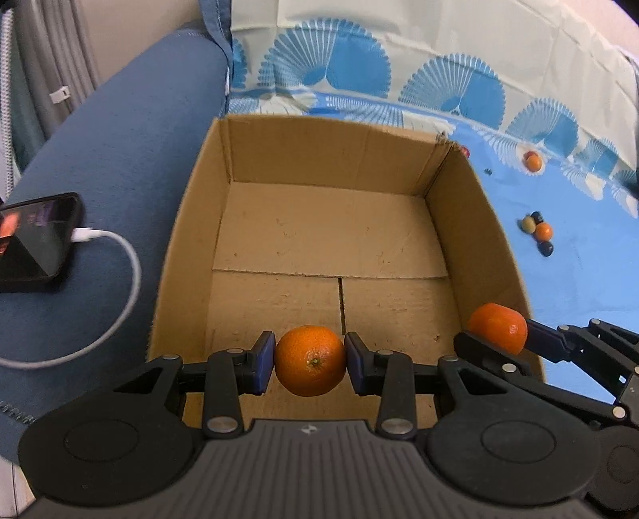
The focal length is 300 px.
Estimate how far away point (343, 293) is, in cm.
30.5
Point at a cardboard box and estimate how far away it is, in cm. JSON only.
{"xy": [371, 231], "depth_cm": 34.8}
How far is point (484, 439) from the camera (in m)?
0.049
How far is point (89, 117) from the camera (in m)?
0.236
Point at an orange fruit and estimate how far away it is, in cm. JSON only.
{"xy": [309, 353], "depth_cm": 12.2}
